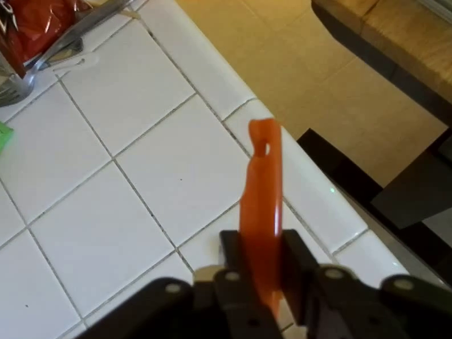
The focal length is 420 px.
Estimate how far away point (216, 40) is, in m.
1.52
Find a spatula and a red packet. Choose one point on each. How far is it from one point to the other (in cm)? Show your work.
Spatula: pixel (265, 188), depth ≈ 15.9 cm
Red packet: pixel (45, 26), depth ≈ 43.6 cm
Gap across the image ≈ 25.3 cm
Depth gap = 43.6 - 15.9 = 27.7 cm
Straight-line distance = √(gap across the image² + depth gap²) = √(25.3² + 27.7²) = 37.5 cm
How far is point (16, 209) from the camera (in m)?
0.44
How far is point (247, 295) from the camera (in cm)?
11.8
